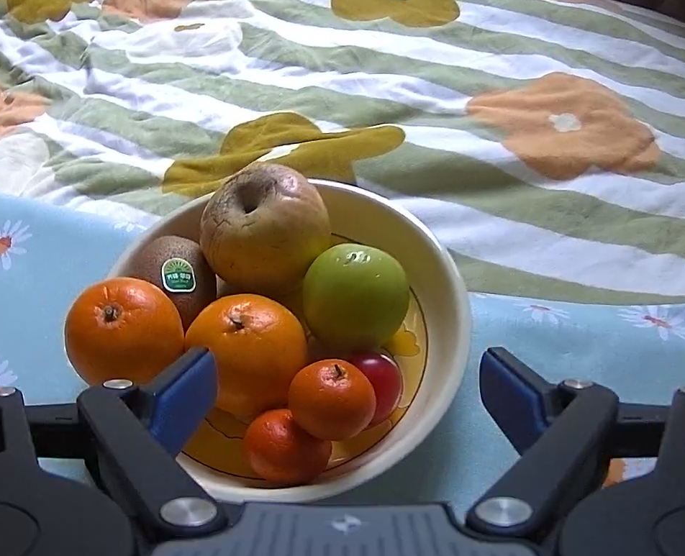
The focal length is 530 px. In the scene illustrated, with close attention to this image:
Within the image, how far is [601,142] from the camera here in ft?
2.171

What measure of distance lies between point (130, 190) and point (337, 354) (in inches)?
19.58

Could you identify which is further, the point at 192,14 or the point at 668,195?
the point at 192,14

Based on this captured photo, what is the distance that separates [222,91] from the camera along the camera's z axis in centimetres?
79.7

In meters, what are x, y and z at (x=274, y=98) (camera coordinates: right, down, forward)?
(-0.103, -0.270, 0.775)

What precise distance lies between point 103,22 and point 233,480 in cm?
108.4

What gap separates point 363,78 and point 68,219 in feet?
1.825

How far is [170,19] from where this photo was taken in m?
0.975

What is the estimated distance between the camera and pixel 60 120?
0.787m

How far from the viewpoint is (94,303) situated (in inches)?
8.79

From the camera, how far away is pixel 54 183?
0.663m

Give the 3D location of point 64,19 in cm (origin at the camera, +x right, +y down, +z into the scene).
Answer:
(-61.1, -54.9, 95.6)

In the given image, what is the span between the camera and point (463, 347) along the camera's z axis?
25.0 centimetres

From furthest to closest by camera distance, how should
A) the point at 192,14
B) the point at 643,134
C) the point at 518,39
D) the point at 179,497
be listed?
the point at 192,14 → the point at 518,39 → the point at 643,134 → the point at 179,497

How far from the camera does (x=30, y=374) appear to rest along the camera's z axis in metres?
0.283

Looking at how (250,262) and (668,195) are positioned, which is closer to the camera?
(250,262)

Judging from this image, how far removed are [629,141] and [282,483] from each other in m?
0.676

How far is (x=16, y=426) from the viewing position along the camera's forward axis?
0.074 metres

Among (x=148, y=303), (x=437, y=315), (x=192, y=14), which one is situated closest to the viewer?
(x=148, y=303)

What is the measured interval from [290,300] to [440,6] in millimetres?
844

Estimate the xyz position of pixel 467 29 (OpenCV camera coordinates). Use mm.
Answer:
(224, -439, 865)

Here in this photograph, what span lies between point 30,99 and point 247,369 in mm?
877
